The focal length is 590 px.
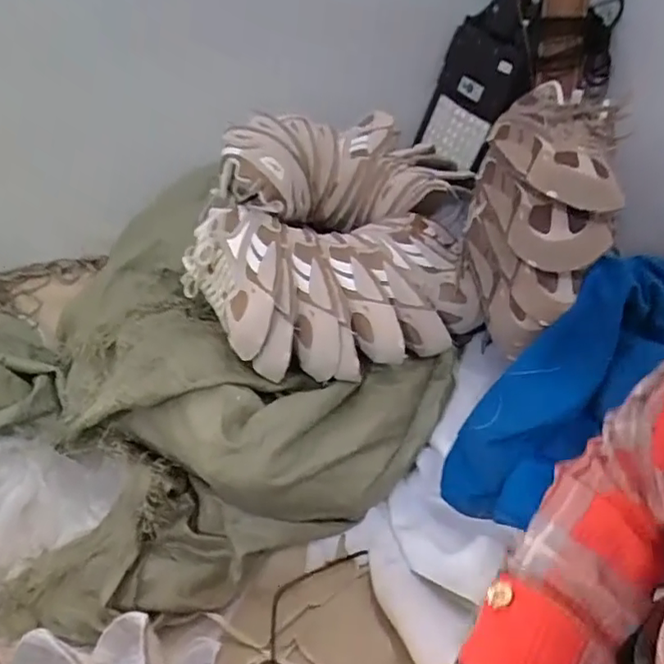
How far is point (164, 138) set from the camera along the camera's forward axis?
3.713 feet

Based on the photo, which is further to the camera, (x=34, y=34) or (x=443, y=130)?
(x=443, y=130)

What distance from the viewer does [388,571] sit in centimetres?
78.9

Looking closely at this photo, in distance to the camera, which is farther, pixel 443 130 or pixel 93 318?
pixel 443 130

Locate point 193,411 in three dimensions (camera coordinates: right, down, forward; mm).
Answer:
(-176, 101, 743)

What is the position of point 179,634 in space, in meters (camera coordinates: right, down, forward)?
(-0.194, 0.383, 0.744)

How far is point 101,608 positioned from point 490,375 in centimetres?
63.3

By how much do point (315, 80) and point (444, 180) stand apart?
1.036ft

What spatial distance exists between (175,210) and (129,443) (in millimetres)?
662

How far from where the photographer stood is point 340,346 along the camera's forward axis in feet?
2.48

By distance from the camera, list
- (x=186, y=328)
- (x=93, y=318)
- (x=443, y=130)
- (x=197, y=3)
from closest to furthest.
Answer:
(x=197, y=3)
(x=186, y=328)
(x=93, y=318)
(x=443, y=130)

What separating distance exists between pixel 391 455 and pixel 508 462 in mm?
147

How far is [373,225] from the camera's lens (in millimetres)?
872

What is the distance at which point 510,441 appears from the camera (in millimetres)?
734

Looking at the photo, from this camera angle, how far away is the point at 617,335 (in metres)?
0.71

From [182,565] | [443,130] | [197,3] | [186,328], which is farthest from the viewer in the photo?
[443,130]

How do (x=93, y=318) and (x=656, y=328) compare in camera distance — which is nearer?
(x=656, y=328)

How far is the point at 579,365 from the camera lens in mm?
719

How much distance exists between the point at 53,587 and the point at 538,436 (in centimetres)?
63.7

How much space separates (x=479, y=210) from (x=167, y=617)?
2.215 feet

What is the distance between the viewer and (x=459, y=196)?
3.344ft

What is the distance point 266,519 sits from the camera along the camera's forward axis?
2.507 ft

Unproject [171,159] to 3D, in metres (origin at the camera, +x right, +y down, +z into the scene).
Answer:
(-0.321, -0.346, 1.176)
